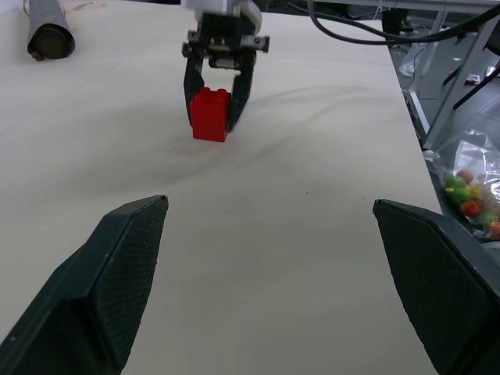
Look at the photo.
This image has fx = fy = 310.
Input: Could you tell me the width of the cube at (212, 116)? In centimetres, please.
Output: 3.4 centimeters.
